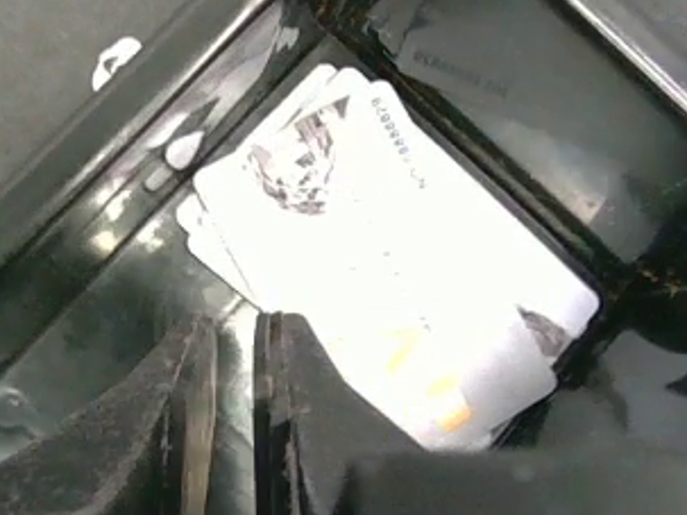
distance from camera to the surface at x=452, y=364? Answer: approximately 21 centimetres
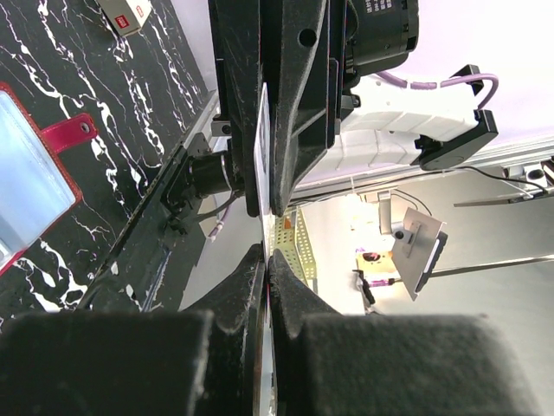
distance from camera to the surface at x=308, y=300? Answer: approximately 9 centimetres
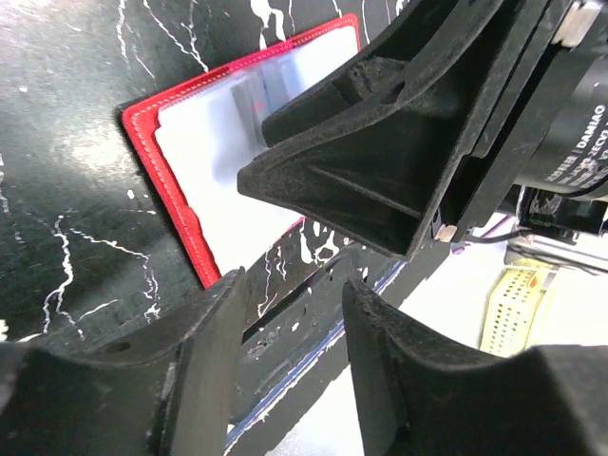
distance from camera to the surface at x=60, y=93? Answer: approximately 13 centimetres
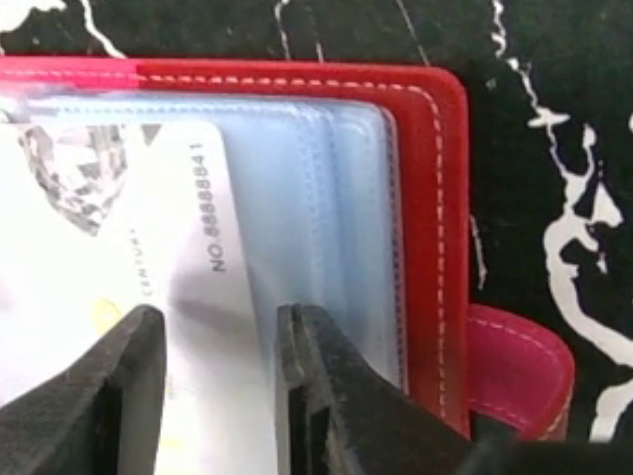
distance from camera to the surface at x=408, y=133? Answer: approximately 13 centimetres
